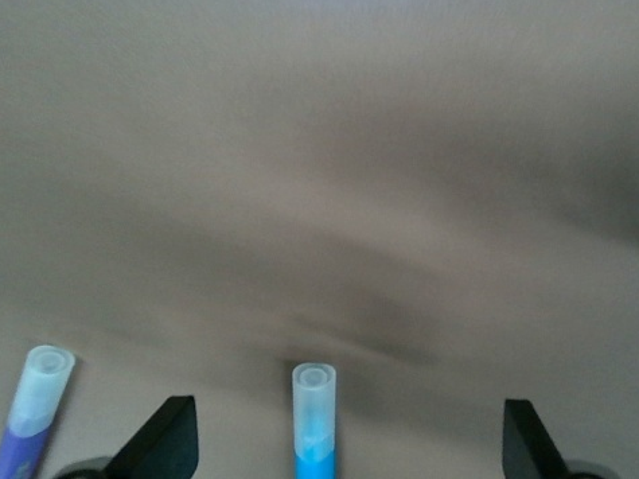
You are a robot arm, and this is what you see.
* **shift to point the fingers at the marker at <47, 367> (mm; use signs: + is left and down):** 116, -3
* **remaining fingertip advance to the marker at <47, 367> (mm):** 29
